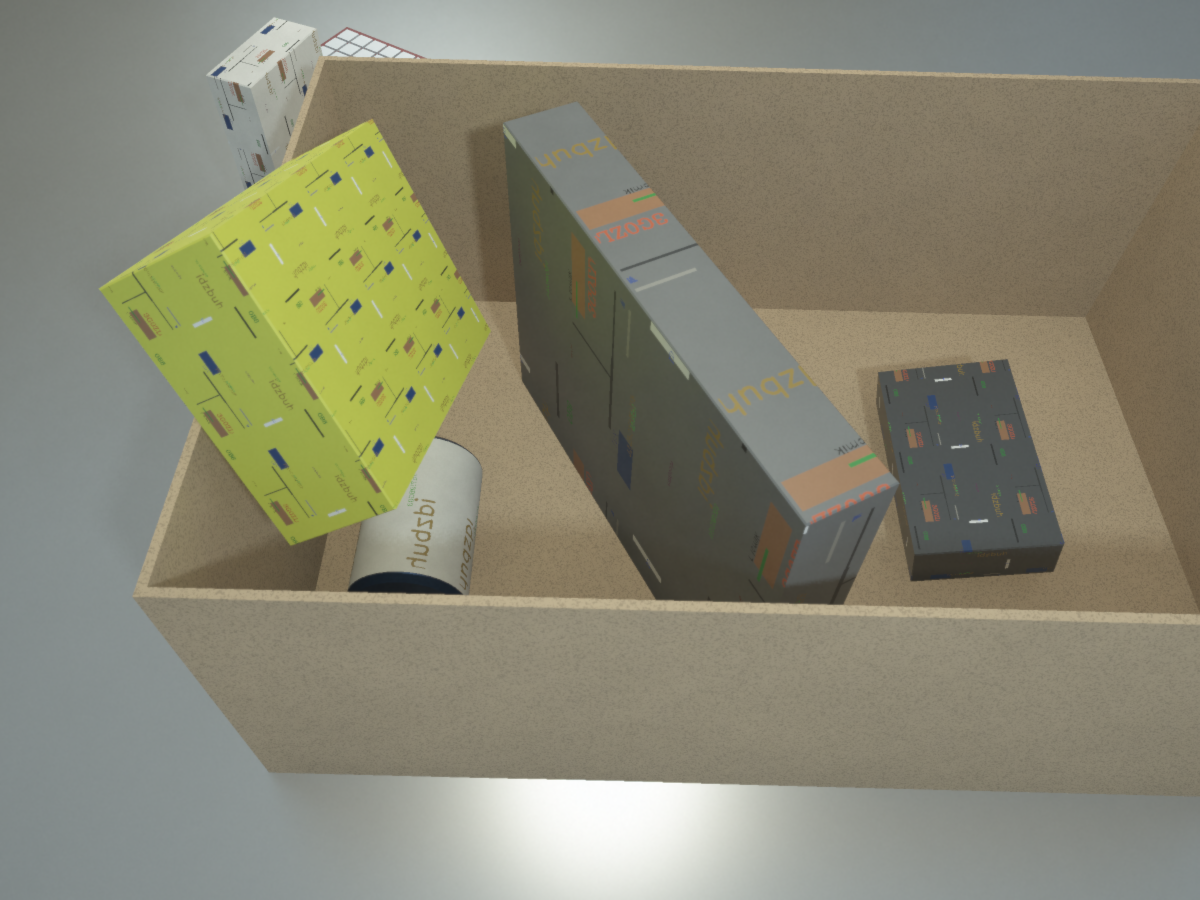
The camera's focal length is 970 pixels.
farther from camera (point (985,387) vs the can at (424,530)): point (985,387)
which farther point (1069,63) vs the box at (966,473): point (1069,63)
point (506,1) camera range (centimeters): 110
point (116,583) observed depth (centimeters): 65
